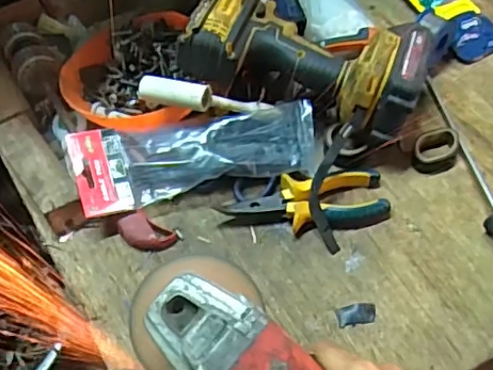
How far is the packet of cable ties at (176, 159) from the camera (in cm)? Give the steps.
Edge pixels: (70, 173), (315, 139)
Physical span across the line of sight ≈ 22.9 cm
Span in pixels = √((315 − 70)² + (173 − 139)²) = 247 px
Focal length ≈ 590 px
Depth = focal length × physical span / span in pixels = 590 × 22.9 / 247 = 54.7 cm
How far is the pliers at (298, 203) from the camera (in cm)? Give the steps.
Edge pixels: (215, 209), (387, 200)
Physical span across the line of sight ≈ 16.0 cm
Span in pixels = √((387 − 215)² + (209 − 200)²) = 172 px
Depth = focal length × physical span / span in pixels = 590 × 16.0 / 172 = 54.9 cm
